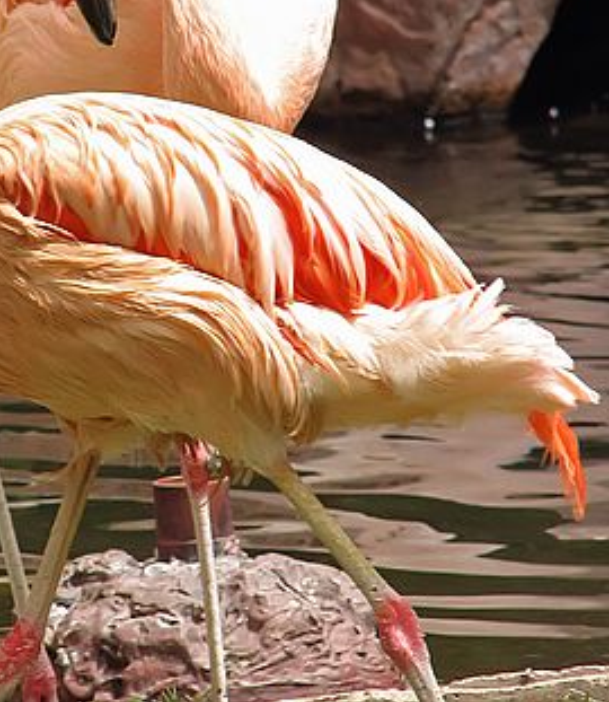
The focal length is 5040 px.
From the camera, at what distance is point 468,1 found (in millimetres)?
26382

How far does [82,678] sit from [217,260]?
3.50 meters

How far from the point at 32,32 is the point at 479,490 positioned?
4.17 m

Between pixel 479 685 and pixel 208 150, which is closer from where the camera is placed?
pixel 208 150

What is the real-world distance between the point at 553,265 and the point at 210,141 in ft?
41.4

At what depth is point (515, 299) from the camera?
18.7 meters

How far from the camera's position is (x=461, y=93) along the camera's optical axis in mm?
27257

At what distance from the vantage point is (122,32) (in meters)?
10.3

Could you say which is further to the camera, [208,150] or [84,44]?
[84,44]

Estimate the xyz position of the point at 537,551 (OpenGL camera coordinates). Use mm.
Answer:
(619, -533, -13398)

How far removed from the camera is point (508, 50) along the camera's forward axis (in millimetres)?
27168

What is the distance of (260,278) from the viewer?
718 cm

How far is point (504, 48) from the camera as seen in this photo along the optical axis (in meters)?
27.1

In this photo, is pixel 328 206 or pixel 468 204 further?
pixel 468 204

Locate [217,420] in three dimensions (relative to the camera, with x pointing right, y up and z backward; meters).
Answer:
(-0.12, -0.10, -7.19)

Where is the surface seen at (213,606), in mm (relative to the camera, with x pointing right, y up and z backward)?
(-166, -462, -9147)

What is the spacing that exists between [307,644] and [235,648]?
183 millimetres

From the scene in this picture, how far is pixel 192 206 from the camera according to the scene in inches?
284

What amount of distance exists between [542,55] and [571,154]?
12.9 ft

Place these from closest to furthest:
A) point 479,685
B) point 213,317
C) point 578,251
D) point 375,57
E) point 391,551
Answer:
1. point 213,317
2. point 479,685
3. point 391,551
4. point 578,251
5. point 375,57

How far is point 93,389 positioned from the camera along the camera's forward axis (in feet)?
23.8

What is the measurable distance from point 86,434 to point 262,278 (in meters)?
0.64

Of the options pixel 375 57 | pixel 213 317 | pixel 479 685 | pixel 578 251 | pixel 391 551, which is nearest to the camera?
pixel 213 317
